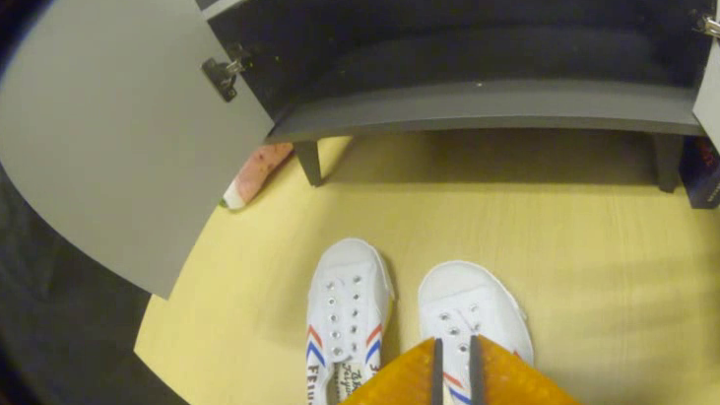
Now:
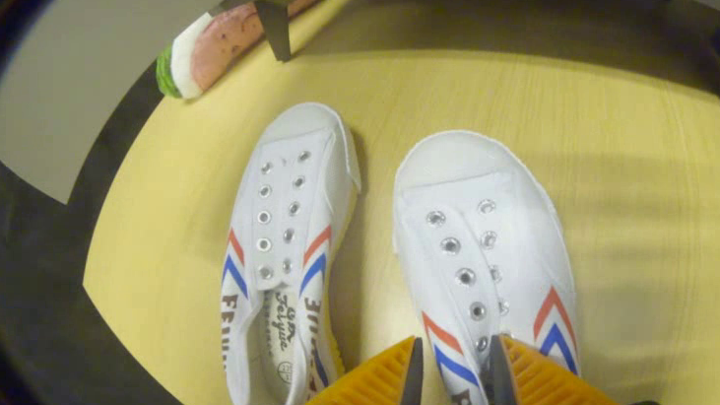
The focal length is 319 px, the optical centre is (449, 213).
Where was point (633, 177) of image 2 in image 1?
[579, 273]
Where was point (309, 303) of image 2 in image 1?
[373, 367]
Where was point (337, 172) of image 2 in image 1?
[380, 289]
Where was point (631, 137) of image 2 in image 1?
[579, 242]
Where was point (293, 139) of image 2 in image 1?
[346, 266]
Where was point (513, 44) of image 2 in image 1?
[492, 173]
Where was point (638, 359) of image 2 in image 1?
[589, 394]
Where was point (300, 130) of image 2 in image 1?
[351, 260]
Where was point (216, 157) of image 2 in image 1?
[273, 264]
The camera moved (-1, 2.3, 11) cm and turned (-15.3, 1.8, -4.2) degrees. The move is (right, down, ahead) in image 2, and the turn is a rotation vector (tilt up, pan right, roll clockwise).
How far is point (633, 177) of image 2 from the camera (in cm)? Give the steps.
In image 1: (579, 273)
Lens distortion: too large to triangulate
Depth ≈ 19.0 cm
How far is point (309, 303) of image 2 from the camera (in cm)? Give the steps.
In image 1: (373, 367)
Lens distortion: too large to triangulate
Depth ≈ 13.4 cm
